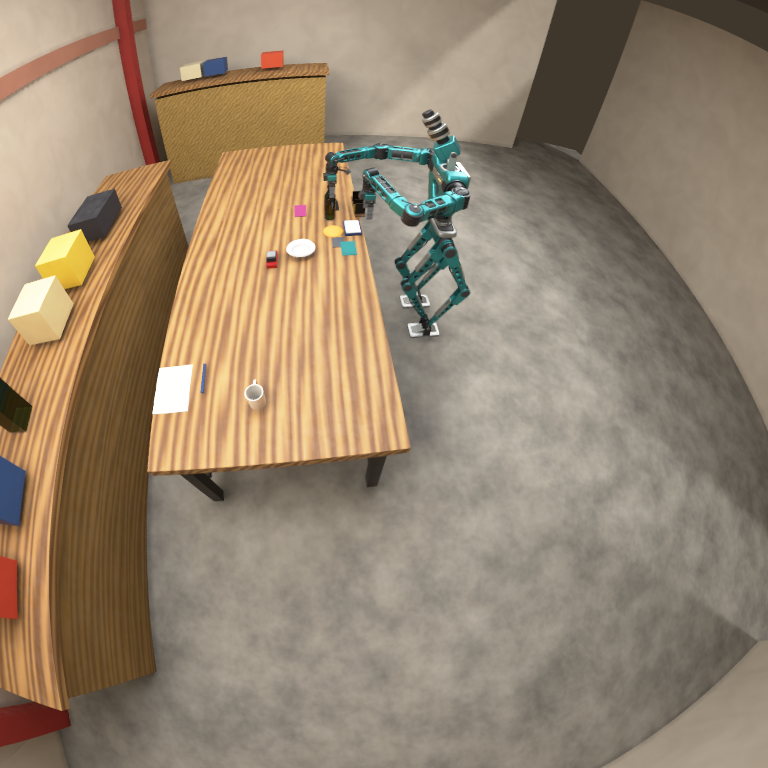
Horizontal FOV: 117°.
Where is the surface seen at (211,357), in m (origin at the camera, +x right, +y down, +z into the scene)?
(-0.725, -0.111, 1.463)

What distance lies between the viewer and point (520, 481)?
210.3cm

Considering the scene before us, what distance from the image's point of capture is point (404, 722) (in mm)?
1346

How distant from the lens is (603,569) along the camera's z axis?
183.3 centimetres

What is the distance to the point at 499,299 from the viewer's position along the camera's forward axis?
2880 mm

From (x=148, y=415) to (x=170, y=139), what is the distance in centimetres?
313.8

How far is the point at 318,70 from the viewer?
277.3cm

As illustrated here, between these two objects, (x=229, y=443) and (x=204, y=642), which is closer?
(x=229, y=443)

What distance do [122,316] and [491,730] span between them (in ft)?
9.886

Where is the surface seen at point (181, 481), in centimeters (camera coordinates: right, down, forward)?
(-116.1, 55.9, 188.8)

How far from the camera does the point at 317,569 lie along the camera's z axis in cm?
174.7

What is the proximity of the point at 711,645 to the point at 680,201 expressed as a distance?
483.0 centimetres

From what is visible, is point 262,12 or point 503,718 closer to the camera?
point 503,718

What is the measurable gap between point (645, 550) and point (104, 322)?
346.9 cm

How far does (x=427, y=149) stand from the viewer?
179.5 centimetres

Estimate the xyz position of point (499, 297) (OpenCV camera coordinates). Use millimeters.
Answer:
(937, -701, 2892)

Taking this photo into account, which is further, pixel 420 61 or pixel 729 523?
pixel 420 61

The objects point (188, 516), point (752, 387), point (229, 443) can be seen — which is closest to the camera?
point (229, 443)

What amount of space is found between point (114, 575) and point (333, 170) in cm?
228.2

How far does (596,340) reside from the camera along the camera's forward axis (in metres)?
2.788

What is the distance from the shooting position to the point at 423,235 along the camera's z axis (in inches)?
83.86

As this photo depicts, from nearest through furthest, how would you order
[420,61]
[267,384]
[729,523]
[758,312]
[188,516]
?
[267,384] < [188,516] < [729,523] < [758,312] < [420,61]

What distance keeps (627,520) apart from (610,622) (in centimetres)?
68.6
